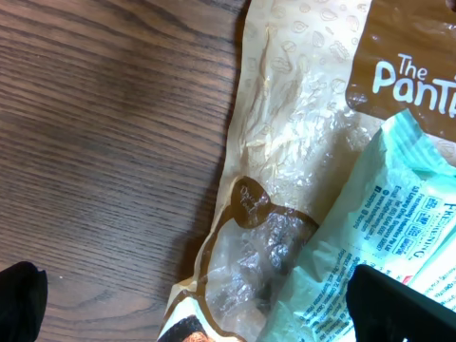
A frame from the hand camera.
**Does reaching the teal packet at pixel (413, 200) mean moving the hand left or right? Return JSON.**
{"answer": "right"}

